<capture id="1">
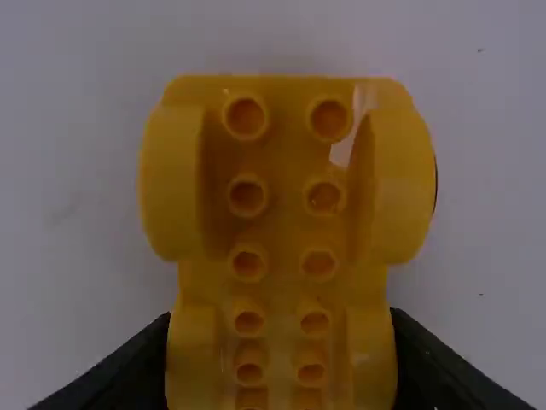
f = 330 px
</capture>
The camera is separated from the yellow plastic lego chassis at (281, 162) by 6.7 cm.
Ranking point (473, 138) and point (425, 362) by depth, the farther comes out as point (473, 138).
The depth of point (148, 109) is 9.3 cm.
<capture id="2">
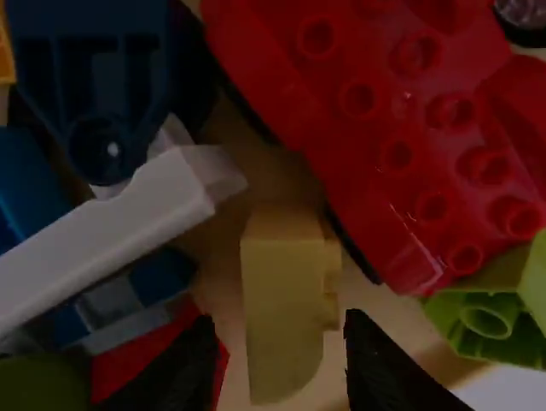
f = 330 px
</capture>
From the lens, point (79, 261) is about 7.1 cm away.
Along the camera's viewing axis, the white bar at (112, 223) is 6.9 cm out.
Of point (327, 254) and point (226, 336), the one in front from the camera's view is point (327, 254).
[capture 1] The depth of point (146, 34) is 8.7 cm.
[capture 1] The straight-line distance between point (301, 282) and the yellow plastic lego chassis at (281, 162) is 2.8 cm.
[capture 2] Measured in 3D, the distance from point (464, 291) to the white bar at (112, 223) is 9.4 cm.
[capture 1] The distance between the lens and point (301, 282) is 7.6 cm.
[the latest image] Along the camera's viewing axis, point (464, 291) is 9.5 cm out.
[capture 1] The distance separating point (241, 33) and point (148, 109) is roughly 3.3 cm.
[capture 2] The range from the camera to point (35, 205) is 8.4 cm.
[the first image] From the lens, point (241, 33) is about 8.7 cm away.
